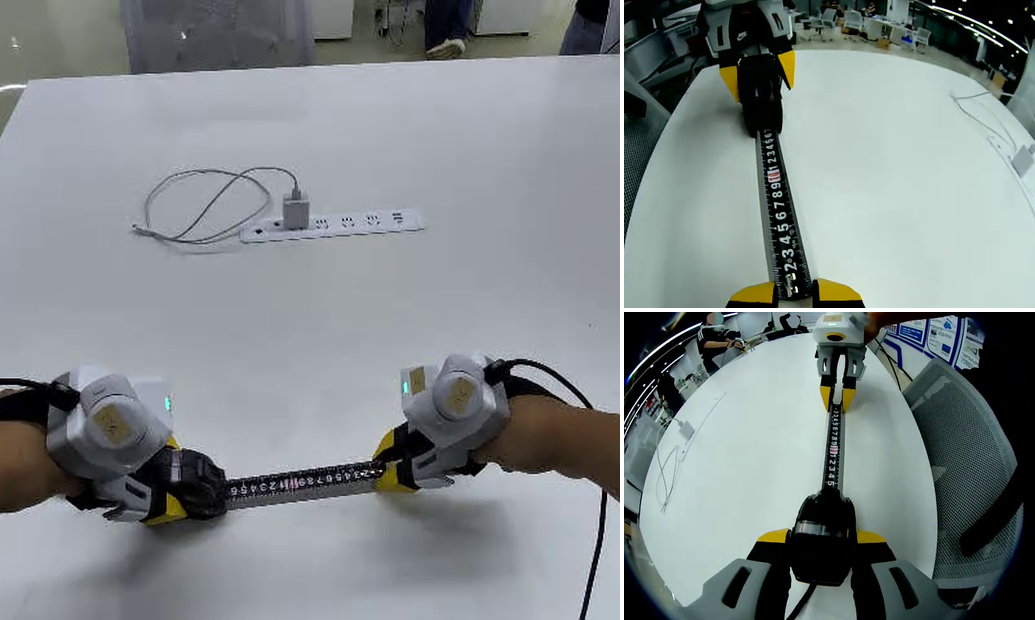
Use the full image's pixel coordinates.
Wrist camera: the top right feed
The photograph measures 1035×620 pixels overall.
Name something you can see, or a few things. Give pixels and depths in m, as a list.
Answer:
- case [758, 88]: 0.191 m

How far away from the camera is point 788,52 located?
0.672 feet

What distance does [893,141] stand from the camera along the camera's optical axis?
0.23m

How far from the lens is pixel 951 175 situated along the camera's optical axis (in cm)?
20.6

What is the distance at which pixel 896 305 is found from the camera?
0.338 feet

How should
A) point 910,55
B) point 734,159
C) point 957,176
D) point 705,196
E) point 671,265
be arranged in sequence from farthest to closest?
point 910,55, point 957,176, point 734,159, point 705,196, point 671,265

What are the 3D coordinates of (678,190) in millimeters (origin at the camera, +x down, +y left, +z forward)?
(31, 145, 146)

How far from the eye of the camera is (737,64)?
195mm

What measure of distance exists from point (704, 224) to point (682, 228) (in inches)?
0.89

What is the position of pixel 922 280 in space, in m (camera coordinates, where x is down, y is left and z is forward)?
(0.093, -0.078, 0.117)

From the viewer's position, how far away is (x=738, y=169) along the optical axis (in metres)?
0.17

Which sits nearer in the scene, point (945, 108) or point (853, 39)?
point (945, 108)

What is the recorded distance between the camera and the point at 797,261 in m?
0.11

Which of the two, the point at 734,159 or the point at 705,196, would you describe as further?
the point at 734,159

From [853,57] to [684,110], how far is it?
42.2 cm

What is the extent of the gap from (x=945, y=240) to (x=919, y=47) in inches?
179.26

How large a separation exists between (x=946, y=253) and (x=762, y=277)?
0.15m

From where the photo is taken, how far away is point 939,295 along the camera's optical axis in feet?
0.35
